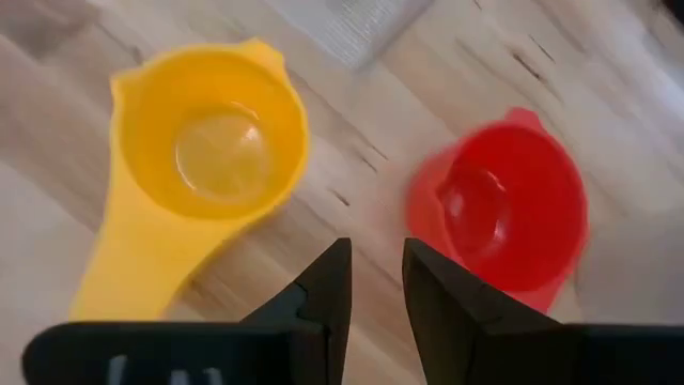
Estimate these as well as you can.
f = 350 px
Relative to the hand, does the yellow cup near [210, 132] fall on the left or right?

left

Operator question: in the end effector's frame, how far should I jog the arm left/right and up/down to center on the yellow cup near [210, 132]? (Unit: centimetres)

left: 8.1 cm and up: 2.3 cm

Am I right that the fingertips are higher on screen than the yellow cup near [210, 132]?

no

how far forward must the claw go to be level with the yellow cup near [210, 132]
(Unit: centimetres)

8.3 cm

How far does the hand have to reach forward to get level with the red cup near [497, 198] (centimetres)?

9.8 cm

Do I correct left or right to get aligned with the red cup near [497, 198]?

right

